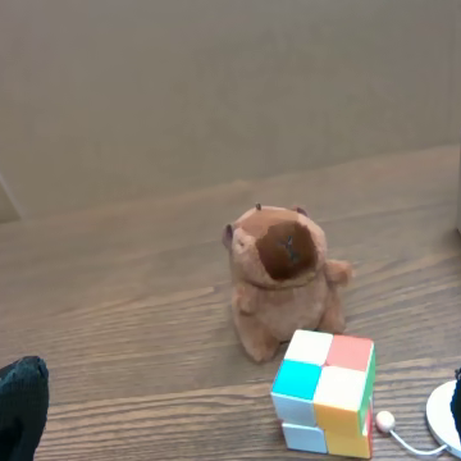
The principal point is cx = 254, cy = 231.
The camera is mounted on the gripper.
Give the vector from the gripper fingertips to the brown plush animal in millimeters, in the camera frame with x forward, y left, z up. (183, -23, 1)
